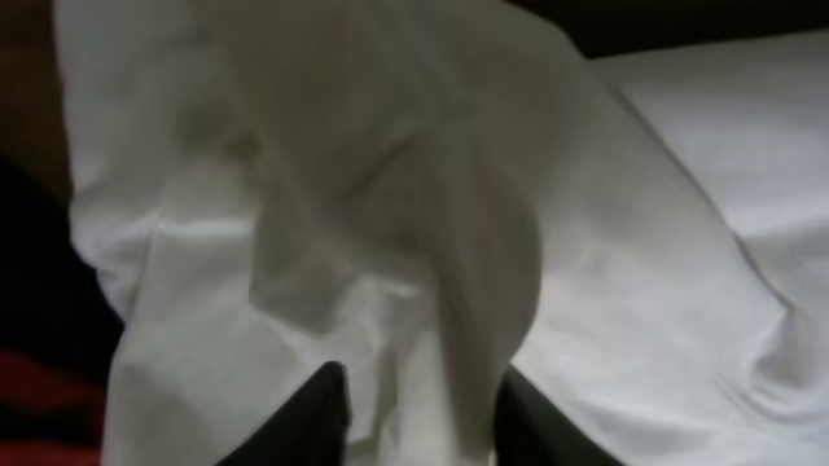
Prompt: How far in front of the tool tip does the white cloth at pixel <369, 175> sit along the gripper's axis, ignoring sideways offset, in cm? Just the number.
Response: 2.9

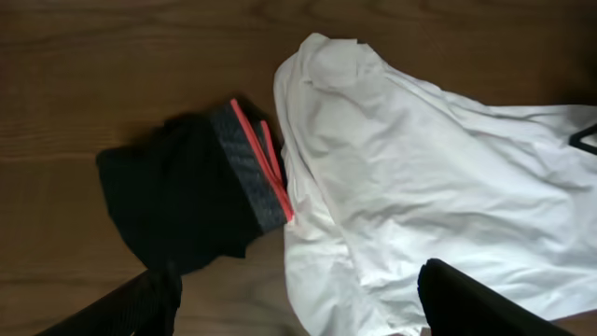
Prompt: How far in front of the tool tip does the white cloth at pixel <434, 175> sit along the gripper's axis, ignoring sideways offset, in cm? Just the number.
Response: 34.2

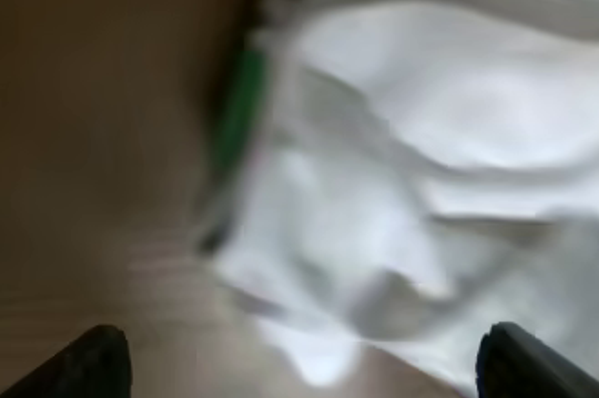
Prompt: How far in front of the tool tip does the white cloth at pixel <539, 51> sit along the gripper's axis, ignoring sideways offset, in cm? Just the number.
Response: 8.5

